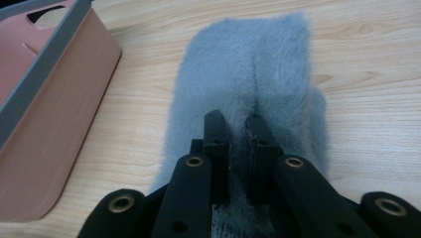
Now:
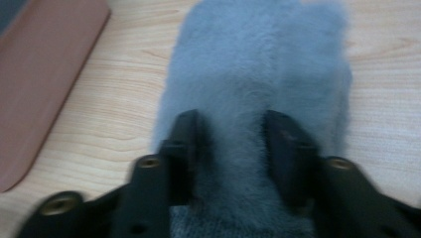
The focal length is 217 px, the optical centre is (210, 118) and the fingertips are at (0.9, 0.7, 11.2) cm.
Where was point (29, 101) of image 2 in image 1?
[60, 137]
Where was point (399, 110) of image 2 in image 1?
[370, 130]
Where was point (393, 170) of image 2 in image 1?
[369, 178]
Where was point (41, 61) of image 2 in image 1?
[69, 101]
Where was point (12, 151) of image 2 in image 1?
[47, 181]
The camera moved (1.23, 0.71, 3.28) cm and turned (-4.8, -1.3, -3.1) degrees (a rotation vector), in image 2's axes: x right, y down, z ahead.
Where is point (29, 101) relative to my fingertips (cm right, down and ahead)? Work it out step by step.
Match in image 1: (60, 137)
Lens distortion: small
With the camera's turn undone = (60, 137) rotated by (4.8, 1.3, 3.1) degrees = (67, 111)
Parallax in x = 67 - 29 = 38 px
Pixels from centre = 67 - 210 = -143 px
Depth = (focal length * move right - pixels from centre * move ahead) / parallax = (217 * 1.23 - (-143) * 3.28) / 38 = (266.91 - (-469.04)) / 38 = 735.95 / 38 = 19.4 cm
Right of the camera ~ -16.4 cm
Down from the camera ~ -1.6 cm
Offset = (right, down, depth) - fingertips = (-16.4, -1.6, 19.4) - (0.9, 0.7, 11.2) = (-17.3, -2.3, 8.2) cm
Between the fingers? no
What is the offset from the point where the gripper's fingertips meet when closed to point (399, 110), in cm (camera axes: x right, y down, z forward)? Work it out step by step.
Match in image 1: (370, 130)
Lens distortion: small
With the camera's turn undone = (370, 130) rotated by (4.8, 1.3, 3.1) degrees = (377, 121)
Parallax in x = 377 - 399 = -22 px
Pixels from centre = 377 - 210 = 167 px
Depth = (focal length * move right - pixels from centre * move ahead) / parallax = (217 * 1.23 - 167 * 3.28) / (-22) = (266.91 - 547.76) / (-22) = -280.85 / (-22) = 12.8 cm
Right of the camera ~ 11.3 cm
Down from the camera ~ -0.5 cm
Offset = (right, down, depth) - fingertips = (11.3, -0.5, 12.8) - (0.9, 0.7, 11.2) = (10.4, -1.2, 1.6) cm
Between the fingers? no
